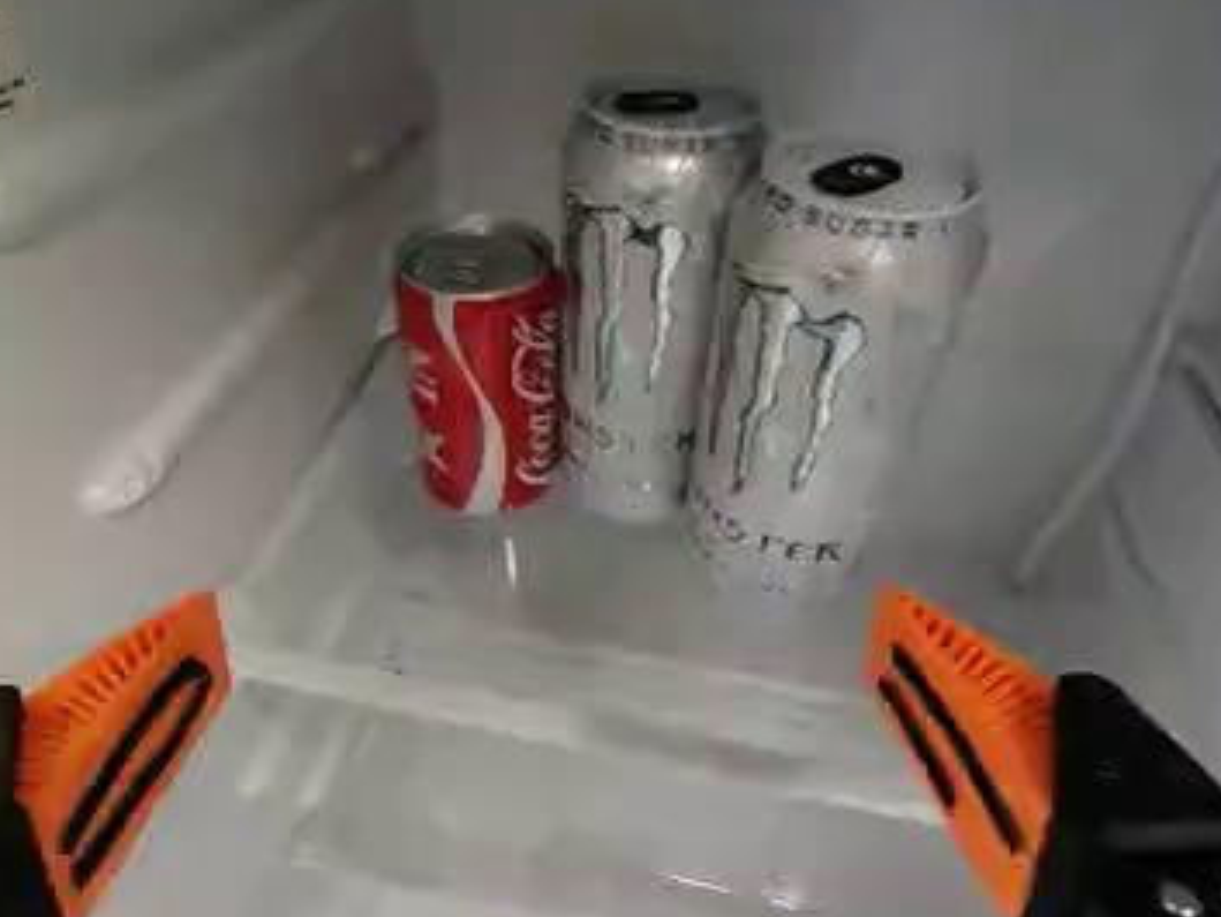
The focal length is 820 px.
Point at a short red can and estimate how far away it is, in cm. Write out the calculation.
Position in the image: (479, 371)
Endpoints: (479, 226), (479, 513)
Size in pixels = 513 − 226 = 287 px
Actual size ≈ 10.6 cm
Depth = focal length × actual size / size in pixels = 820 × 10.6 / 287 = 30.3 cm
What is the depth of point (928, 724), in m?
0.152
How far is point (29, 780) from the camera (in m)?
0.119
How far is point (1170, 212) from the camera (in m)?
0.367
